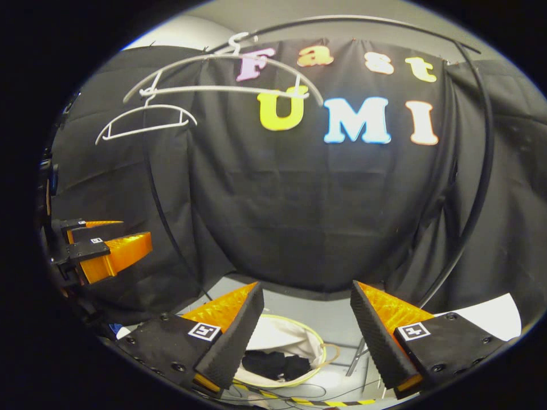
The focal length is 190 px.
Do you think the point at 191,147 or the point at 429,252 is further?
the point at 191,147

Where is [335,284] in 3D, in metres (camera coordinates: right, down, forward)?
(0.383, 0.587, 1.023)

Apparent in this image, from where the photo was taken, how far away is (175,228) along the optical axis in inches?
38.68

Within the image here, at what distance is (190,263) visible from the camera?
3.501ft

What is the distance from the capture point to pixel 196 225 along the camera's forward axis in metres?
1.14

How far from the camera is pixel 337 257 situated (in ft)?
3.14

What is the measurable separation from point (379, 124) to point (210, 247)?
1330 millimetres

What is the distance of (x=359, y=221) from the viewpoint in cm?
87.6

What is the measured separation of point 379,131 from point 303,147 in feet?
1.34

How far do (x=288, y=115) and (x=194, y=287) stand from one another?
1.35m

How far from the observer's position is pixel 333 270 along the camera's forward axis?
988mm

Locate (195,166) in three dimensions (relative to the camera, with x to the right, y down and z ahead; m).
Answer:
(-0.512, -0.277, 1.082)

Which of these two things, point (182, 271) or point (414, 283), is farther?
point (182, 271)

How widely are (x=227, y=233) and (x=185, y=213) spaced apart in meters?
0.31

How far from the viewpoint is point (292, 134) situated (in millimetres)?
896

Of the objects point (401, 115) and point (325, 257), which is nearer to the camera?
point (401, 115)

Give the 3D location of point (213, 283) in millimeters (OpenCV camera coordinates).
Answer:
(-470, 642, 1179)

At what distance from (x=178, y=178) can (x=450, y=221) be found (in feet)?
5.05

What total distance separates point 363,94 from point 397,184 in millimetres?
585

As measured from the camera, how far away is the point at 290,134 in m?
0.90

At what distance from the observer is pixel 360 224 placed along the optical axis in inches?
34.57
